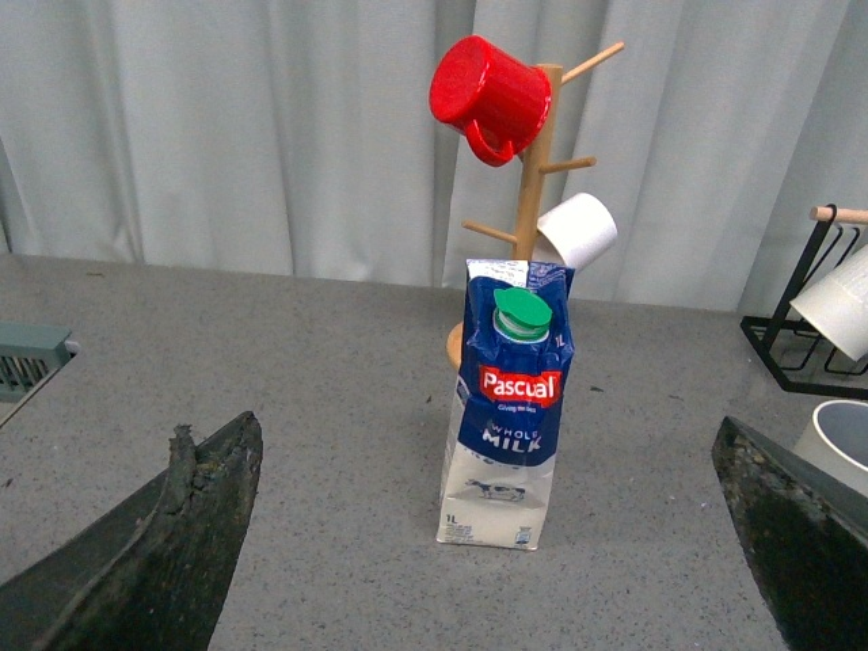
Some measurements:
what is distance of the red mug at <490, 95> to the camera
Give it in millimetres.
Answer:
About 396 millimetres
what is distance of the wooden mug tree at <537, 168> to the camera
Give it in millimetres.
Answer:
About 472 millimetres
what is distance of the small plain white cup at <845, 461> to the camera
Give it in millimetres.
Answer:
About 355 millimetres
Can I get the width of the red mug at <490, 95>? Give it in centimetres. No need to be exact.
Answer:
About 9 centimetres
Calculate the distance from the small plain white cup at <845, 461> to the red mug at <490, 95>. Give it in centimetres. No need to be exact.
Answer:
About 35 centimetres
